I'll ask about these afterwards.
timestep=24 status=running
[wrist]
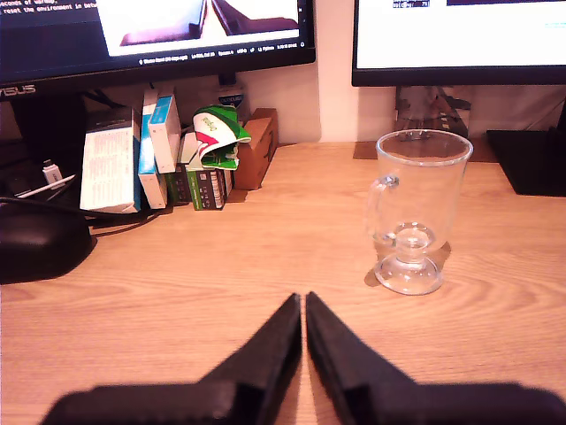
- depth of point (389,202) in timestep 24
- The depth is 27.0 cm.
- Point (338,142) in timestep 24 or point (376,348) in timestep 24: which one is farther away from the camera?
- The farther one is point (338,142) in timestep 24.
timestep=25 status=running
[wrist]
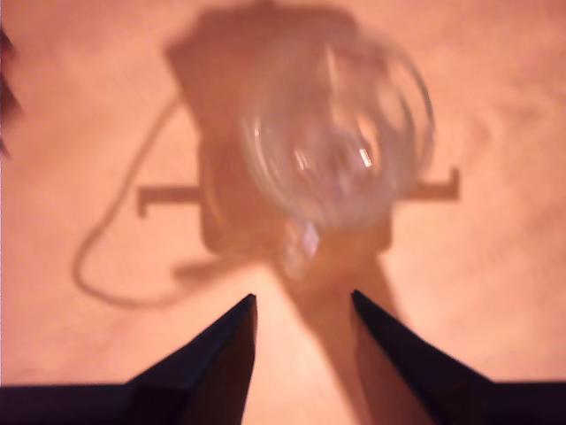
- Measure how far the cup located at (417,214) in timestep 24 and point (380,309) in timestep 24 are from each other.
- Approximately 8.0 cm.
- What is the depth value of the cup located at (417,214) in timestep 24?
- About 27.1 cm.
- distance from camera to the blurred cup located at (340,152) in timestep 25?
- Roughly 24.7 cm.
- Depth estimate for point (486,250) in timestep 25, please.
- Depth: 24.1 cm.
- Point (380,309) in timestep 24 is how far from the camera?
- 30.1 cm or so.
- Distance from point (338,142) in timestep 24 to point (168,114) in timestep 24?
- ~26.6 cm
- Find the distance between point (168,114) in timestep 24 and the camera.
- It's about 42.2 cm away.
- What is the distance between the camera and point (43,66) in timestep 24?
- Looks like 42.3 cm.
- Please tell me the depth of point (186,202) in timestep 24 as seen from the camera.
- Approximately 46.0 cm.
